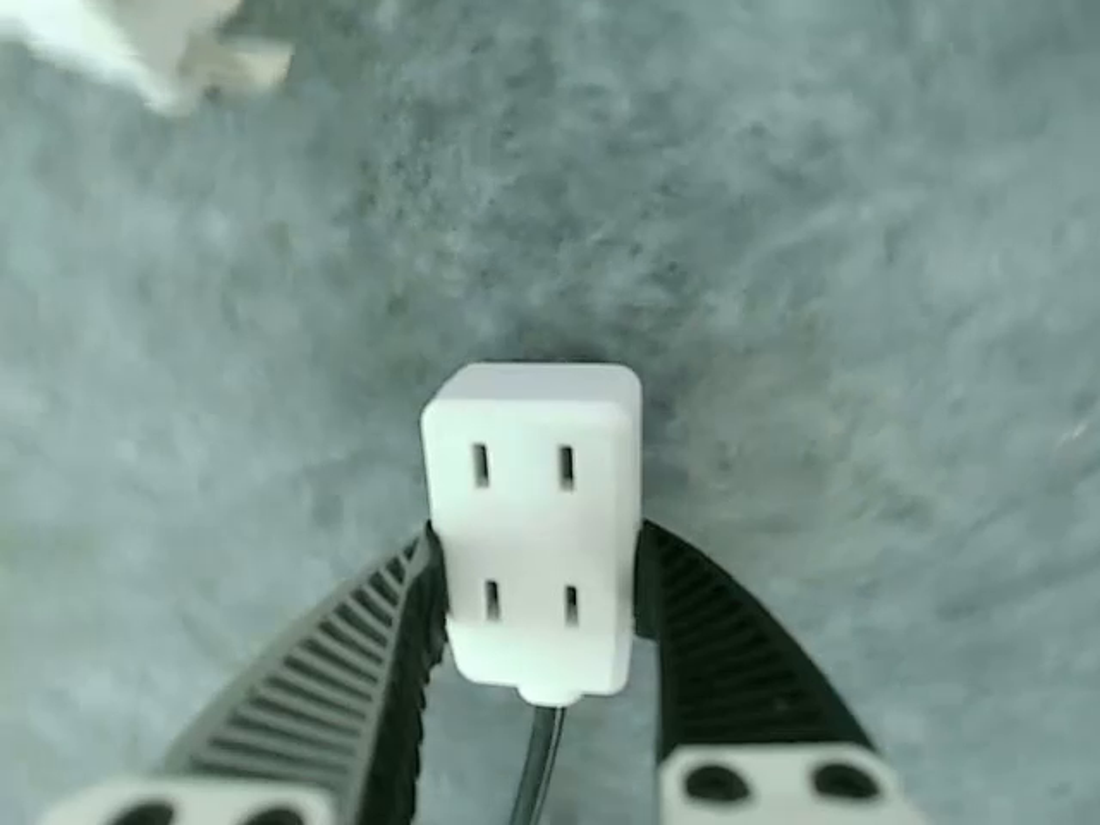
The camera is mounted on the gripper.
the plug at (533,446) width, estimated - 2.9 cm.
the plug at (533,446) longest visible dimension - 5.3 cm.
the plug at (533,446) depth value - 10.4 cm.
